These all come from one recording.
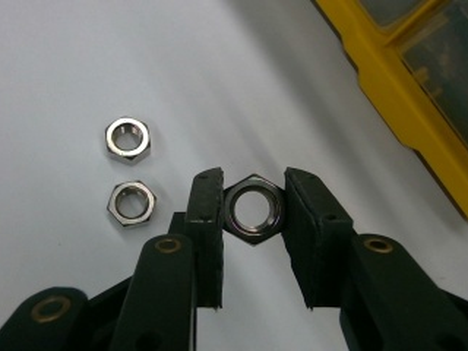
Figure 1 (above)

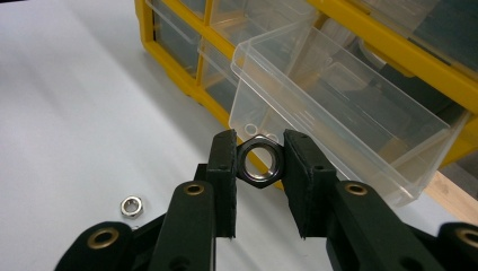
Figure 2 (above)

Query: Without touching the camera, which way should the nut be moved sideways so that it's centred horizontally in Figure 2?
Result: Right.
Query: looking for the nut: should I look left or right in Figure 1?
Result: Left.
